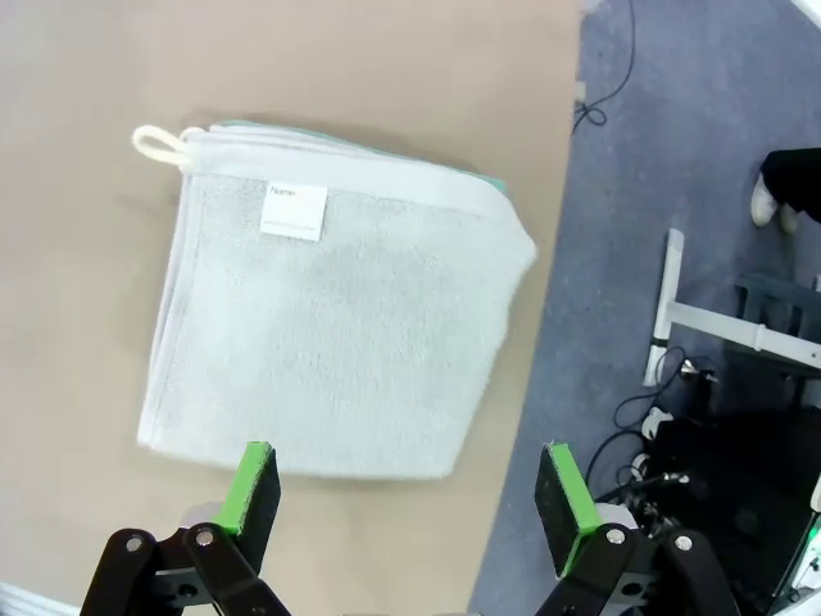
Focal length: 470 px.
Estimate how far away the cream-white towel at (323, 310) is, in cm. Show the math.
Real span ~ 19.0 cm
Endpoints: (308, 474), (339, 140)
Span in pixels = sqrt((339 - 308)**2 + (474 - 140)**2) = 335 px
Distance from the camera = focal length * real span / span in pixels = 470 * 19.0 / 335 = 26.7 cm
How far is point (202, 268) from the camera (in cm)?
22.6
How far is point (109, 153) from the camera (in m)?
0.230
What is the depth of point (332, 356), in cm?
25.1
